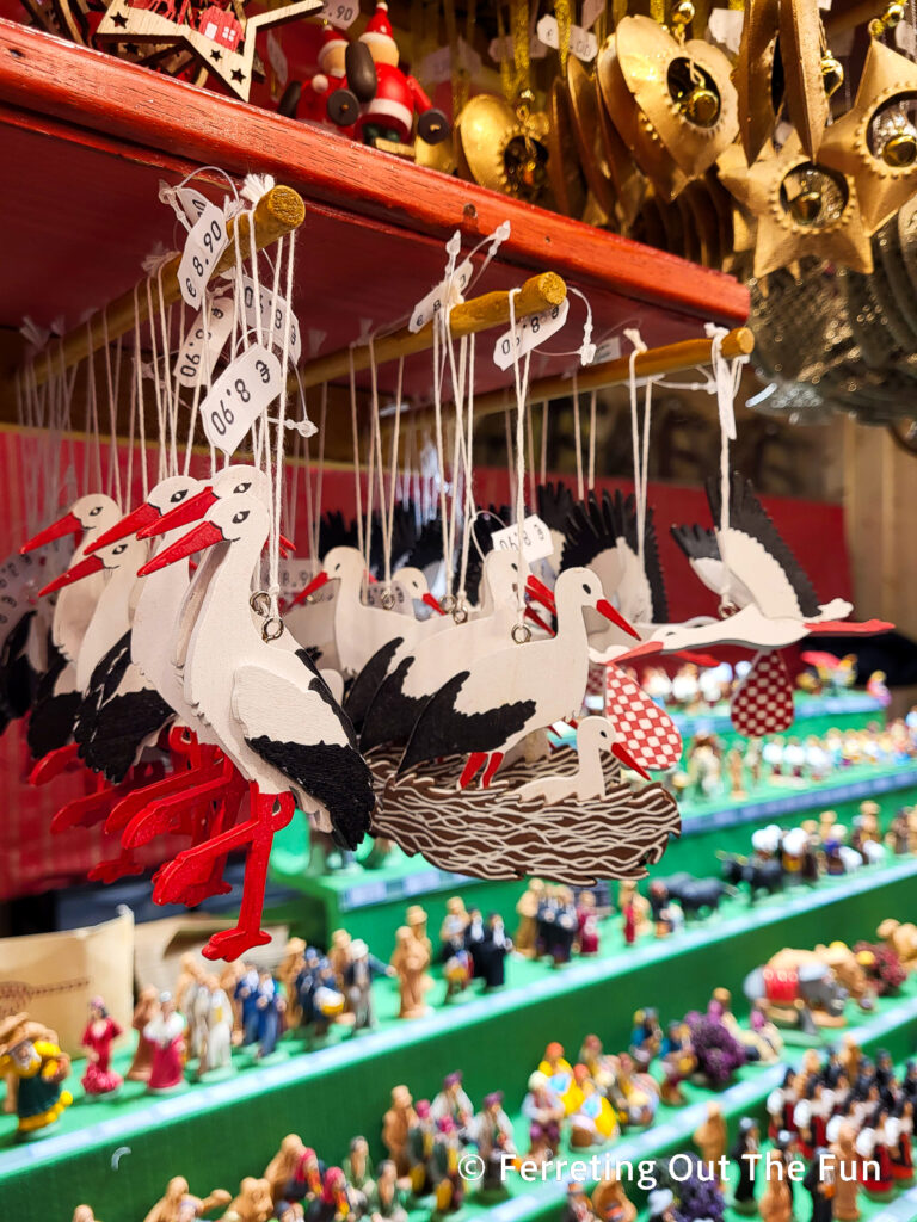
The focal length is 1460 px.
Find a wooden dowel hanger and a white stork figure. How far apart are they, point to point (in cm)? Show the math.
Wooden dowel hanger: pixel (121, 310), depth ≈ 37.5 cm
White stork figure: pixel (258, 715), depth ≈ 30.7 cm
Gap across the image ≈ 10.8 cm
Depth gap = 37.5 − 30.7 = 6.8 cm
Total distance = √(gap across the image² + depth gap²) = √(10.8² + 6.8²) = 12.8 cm
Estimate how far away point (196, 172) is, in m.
0.33
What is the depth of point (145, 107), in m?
0.32
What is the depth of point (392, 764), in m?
0.36
